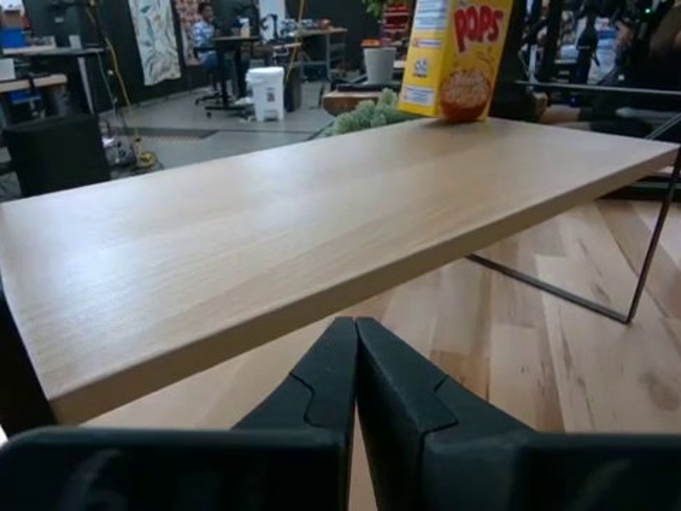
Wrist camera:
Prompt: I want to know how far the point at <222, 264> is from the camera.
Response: ~0.182 m

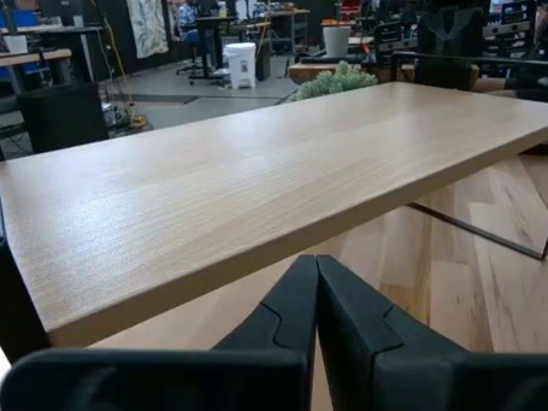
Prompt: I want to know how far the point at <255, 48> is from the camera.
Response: ~5.545 m

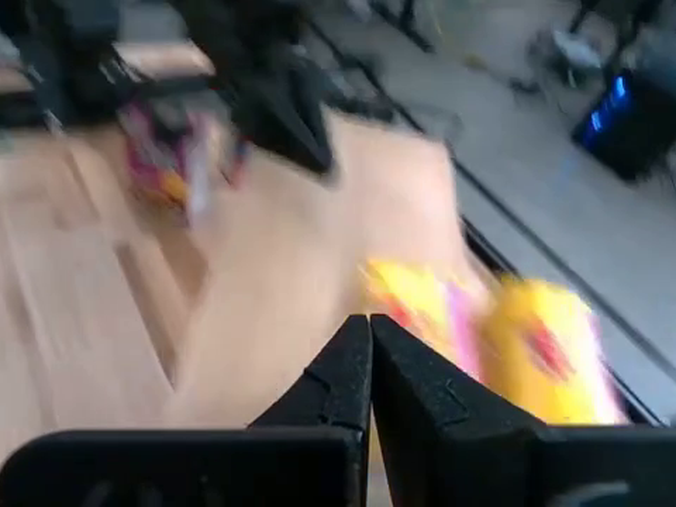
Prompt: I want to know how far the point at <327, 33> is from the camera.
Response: ~3.160 m

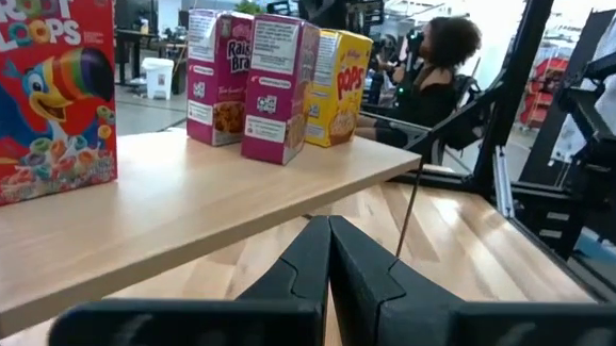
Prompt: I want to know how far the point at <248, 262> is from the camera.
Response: ~0.418 m

